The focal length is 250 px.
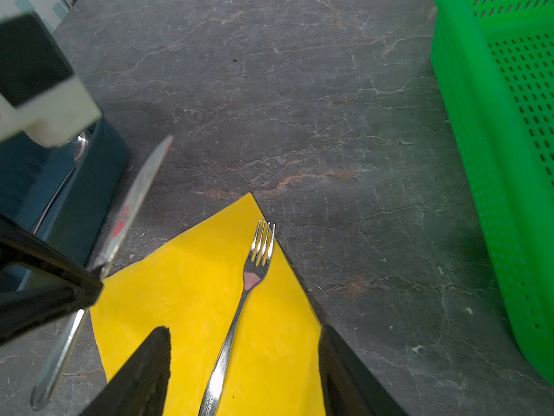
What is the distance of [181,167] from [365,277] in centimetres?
22.8

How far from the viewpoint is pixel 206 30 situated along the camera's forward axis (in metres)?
0.385

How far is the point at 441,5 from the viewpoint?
194 mm

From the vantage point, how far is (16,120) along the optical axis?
0.298 feet

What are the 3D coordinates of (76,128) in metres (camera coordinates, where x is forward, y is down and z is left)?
(0.111, -0.037, 0.100)

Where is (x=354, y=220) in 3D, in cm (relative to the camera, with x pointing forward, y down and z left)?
(24.7, 1.0, -7.0)

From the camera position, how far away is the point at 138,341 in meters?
0.226

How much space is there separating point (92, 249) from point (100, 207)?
0.157ft

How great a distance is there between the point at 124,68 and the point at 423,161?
1.476 ft

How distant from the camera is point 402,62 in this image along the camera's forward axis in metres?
0.304

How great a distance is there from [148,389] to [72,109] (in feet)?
0.391

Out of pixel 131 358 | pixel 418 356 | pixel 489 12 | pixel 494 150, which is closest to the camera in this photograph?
pixel 131 358

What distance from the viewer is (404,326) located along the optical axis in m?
0.212

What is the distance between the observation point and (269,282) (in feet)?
0.764

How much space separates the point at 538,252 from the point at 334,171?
0.158 m

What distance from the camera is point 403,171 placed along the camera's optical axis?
0.257 meters

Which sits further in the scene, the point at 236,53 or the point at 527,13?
the point at 236,53

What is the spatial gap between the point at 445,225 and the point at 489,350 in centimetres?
8.7

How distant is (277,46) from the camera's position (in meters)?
0.346

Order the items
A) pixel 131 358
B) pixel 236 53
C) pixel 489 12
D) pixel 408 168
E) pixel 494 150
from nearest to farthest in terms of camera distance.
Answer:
pixel 131 358 → pixel 494 150 → pixel 408 168 → pixel 489 12 → pixel 236 53

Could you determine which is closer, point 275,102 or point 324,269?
point 324,269

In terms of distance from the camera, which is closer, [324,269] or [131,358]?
[131,358]

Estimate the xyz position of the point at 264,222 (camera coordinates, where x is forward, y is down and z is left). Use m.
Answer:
(0.255, 0.013, 0.014)
